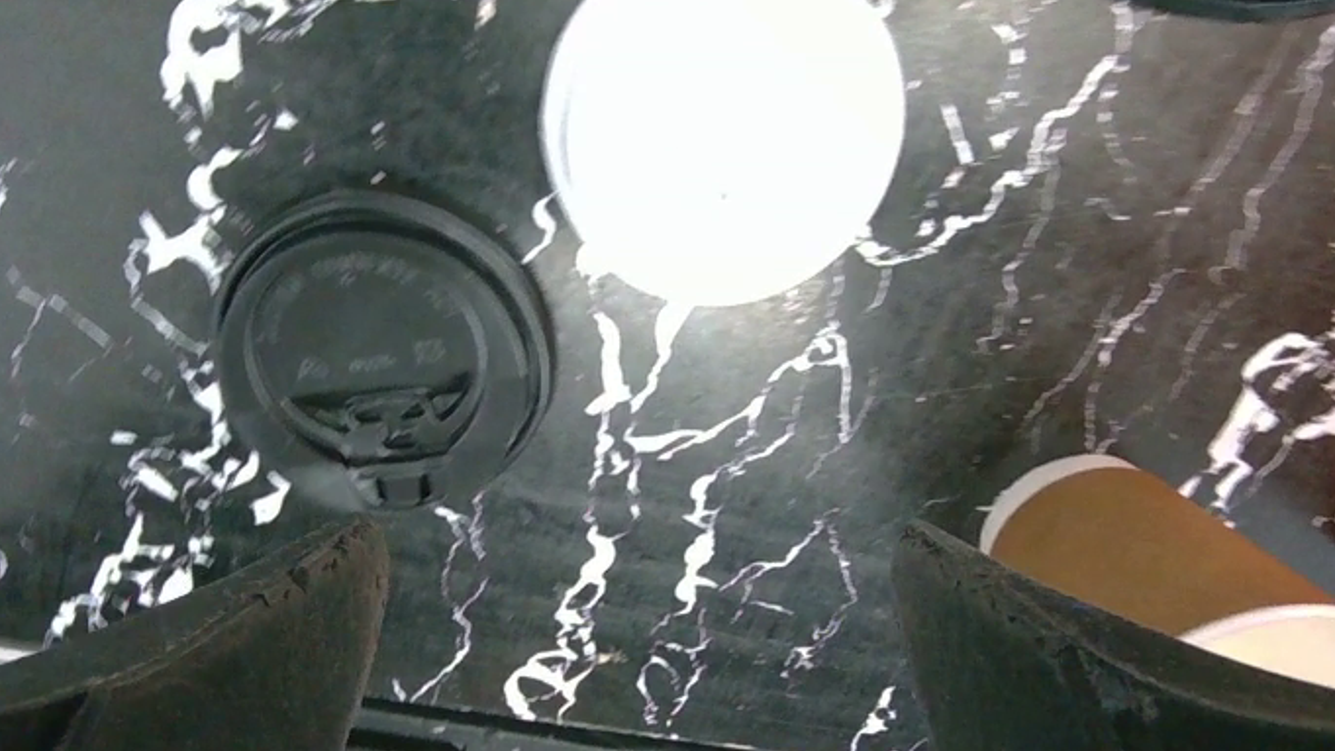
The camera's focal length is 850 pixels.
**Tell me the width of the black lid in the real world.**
84 millimeters

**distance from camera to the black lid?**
216 millimeters

